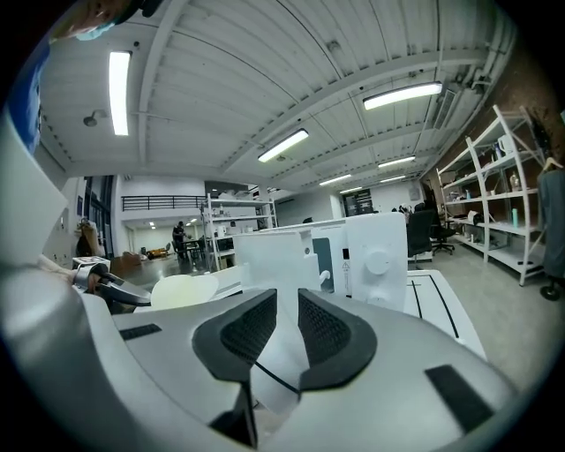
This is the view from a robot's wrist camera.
Operator: What distance is there between the appliance located at (379, 257) and the dish located at (183, 289) (m)?
Robot: 0.3 m
Operator: What distance is the point at (319, 175) from the camera at (m)?
Robot: 4.5 m
Operator: depth of the point at (326, 226)
(in m)
Robot: 0.3 m
Operator: Estimate how far from the lens the point at (377, 180) is. (in m)
Robot: 4.2 m
